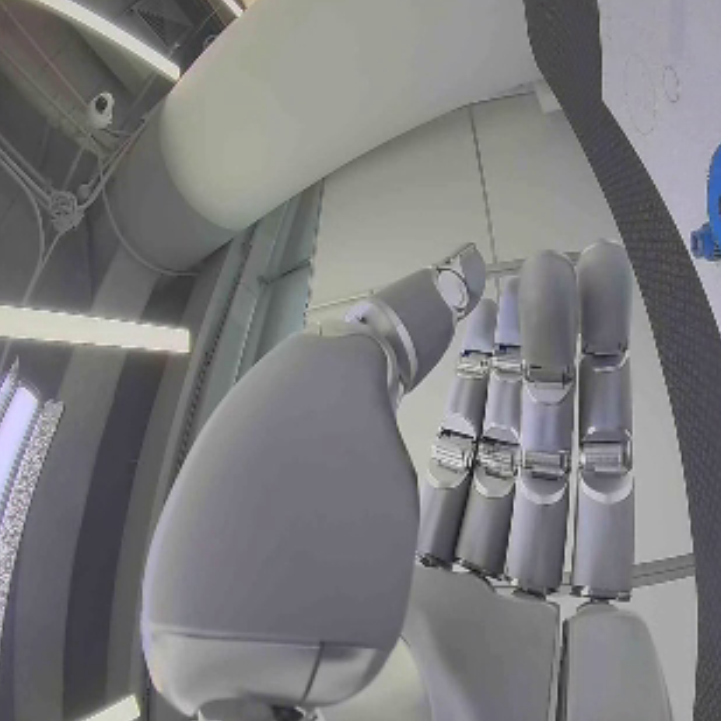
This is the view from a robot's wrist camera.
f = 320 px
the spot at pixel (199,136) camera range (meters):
1.26
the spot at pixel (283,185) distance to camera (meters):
1.52
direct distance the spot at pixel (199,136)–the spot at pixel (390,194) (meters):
0.94
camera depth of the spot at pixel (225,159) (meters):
1.34
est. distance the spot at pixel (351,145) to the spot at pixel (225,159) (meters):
0.59
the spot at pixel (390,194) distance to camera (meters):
1.46
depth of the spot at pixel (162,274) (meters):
1.79
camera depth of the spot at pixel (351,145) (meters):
1.33
